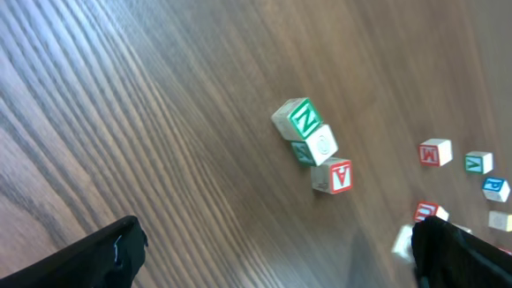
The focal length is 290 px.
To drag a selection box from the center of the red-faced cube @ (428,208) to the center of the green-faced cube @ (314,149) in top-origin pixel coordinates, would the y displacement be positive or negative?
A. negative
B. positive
A.
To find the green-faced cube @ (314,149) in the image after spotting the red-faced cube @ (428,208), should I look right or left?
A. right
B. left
B.
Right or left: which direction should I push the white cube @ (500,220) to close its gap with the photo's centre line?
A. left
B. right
A.
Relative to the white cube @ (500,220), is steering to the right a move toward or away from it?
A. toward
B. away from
A.
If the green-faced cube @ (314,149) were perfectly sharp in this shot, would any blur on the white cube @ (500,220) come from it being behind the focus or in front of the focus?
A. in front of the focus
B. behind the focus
B.
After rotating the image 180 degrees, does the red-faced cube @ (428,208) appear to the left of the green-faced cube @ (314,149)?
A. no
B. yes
B.
